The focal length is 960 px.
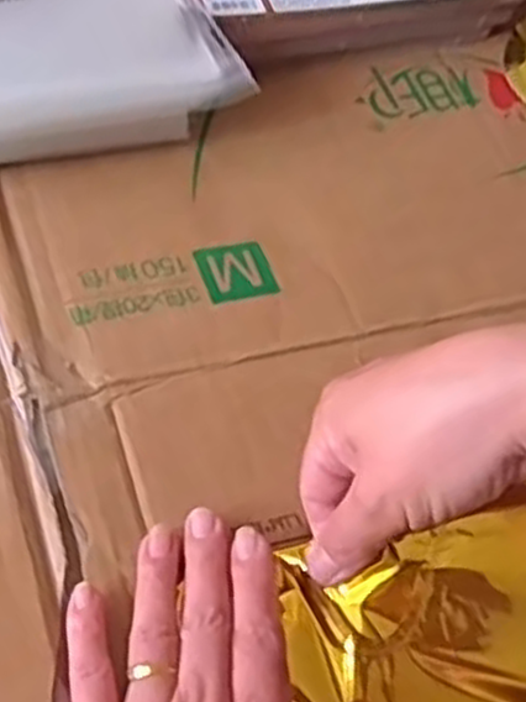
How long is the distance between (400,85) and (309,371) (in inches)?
8.16

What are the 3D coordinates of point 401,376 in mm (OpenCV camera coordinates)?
(44, 9, 320)

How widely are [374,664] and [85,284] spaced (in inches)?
8.34

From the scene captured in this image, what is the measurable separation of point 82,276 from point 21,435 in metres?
0.09

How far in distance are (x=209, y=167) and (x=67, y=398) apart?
0.513ft

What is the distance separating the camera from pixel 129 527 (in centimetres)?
37.6

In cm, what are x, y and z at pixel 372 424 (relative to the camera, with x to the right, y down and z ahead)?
(3.6, 2.5, 32.6)

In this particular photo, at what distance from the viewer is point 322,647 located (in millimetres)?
355

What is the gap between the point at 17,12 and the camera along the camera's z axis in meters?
0.51

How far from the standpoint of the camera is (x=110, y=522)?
1.236 ft

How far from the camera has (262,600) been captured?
346mm

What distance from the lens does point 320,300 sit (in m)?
0.46

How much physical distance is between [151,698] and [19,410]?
5.46 inches

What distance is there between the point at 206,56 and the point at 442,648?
0.31m

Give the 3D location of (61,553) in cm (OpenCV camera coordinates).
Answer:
(-7.9, 7.9, 36.7)

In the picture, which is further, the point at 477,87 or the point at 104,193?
the point at 477,87

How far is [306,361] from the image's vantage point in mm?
435

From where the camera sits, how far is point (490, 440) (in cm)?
30.0

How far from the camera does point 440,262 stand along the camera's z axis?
1.576 ft
